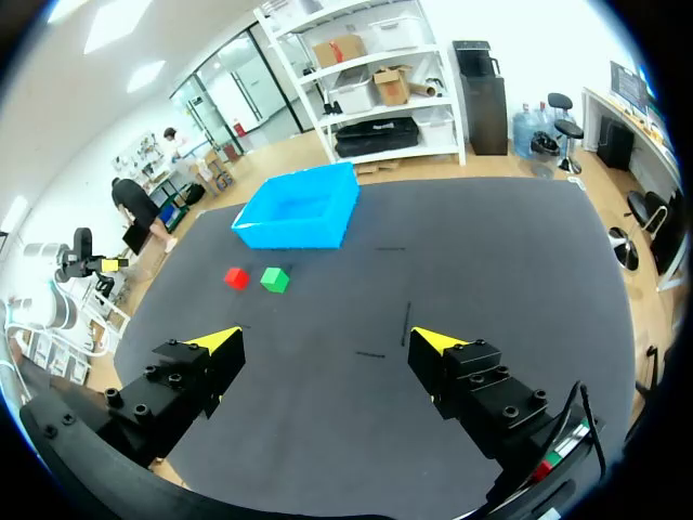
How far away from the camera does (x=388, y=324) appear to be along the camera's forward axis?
10.66 inches

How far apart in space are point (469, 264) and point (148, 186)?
441.3cm

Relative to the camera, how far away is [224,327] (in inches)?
14.39

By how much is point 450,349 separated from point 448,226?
0.975 feet

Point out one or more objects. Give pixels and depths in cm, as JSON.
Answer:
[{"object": "green cube", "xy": [274, 281], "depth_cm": 35.5}]

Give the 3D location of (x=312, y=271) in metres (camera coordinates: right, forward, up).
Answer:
(-0.036, 0.378, -0.031)

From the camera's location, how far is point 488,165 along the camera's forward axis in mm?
1400

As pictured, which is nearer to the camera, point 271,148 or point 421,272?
point 421,272

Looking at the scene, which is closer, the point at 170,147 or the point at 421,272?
the point at 421,272

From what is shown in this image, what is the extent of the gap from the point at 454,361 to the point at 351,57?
1.81 meters

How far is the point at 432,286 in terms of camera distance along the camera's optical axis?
0.28 m

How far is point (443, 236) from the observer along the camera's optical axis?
1.056 feet

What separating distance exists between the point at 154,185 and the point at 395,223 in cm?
426.6

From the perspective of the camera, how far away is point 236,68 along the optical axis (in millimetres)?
2629

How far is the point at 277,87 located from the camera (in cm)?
280.5

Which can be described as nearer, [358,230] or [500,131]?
[358,230]

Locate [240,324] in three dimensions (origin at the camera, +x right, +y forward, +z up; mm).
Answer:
(-160, 357, -123)

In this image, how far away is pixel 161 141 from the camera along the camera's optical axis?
2.90 metres
